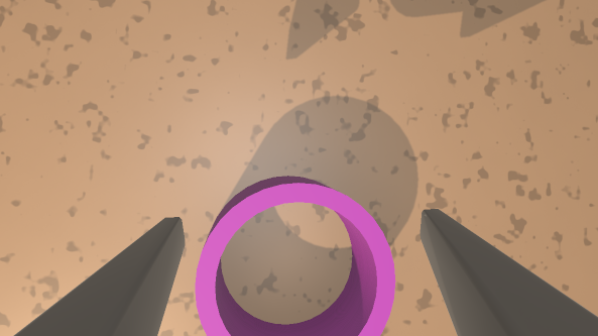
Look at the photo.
1. Guess how far the roll of tape at (317, 335) is from the lens. Give it in meters.
Estimated at 0.226 m.
2. what correction lines the end effector up with the roll of tape at (317, 335)? horizontal and vertical
Give it in meters.
Shift 0.009 m right and 0.095 m down.
